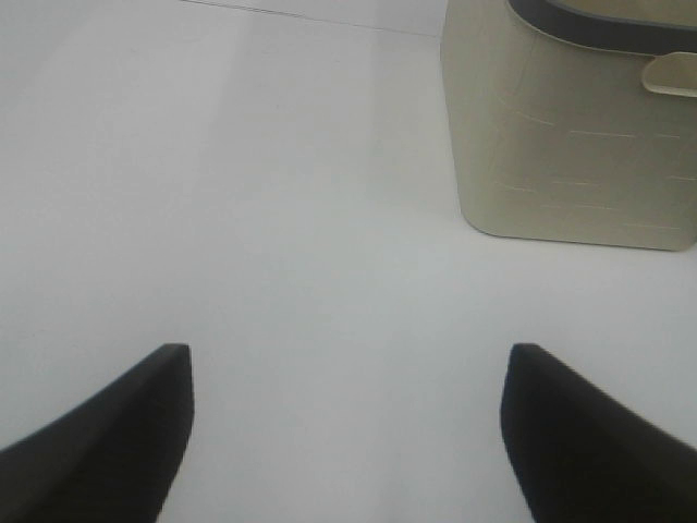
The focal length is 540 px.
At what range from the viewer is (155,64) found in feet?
1.930

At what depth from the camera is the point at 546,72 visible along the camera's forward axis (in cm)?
34.0

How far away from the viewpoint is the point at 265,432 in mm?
348

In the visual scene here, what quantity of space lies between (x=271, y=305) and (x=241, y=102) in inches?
9.81

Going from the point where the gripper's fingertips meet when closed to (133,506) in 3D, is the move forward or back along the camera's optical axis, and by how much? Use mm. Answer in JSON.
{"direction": "back", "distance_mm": 30}

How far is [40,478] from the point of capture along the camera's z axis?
6.8 centimetres

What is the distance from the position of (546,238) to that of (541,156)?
0.100 m

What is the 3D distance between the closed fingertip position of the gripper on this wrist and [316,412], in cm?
25.2

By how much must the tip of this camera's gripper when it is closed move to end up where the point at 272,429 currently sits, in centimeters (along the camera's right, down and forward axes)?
(-4.9, 8.8, 22.9)

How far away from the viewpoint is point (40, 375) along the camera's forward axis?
0.360 m

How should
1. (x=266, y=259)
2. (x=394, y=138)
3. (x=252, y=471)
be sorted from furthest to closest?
(x=394, y=138)
(x=266, y=259)
(x=252, y=471)

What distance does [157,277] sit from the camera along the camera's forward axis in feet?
1.364

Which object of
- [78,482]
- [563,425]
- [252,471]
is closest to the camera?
[78,482]

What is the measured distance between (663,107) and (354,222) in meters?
0.238

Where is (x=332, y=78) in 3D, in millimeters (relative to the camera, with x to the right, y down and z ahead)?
(-18, -180, 600)

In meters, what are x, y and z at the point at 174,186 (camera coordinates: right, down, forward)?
(-0.152, -0.049, 0.477)

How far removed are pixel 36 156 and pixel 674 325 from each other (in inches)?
21.65

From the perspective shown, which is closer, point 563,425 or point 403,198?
point 563,425

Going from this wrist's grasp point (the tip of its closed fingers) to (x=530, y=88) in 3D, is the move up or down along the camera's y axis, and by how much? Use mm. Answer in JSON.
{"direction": "up", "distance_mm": 131}

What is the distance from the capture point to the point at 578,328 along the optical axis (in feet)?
1.365

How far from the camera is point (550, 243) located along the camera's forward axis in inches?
18.52

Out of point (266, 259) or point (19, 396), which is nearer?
point (19, 396)

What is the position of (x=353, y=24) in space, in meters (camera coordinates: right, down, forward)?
(0.006, -0.269, 0.676)

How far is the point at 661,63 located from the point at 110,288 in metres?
0.395

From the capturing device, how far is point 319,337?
0.394 meters

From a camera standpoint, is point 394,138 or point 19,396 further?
point 394,138

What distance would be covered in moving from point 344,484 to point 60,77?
48.6 centimetres
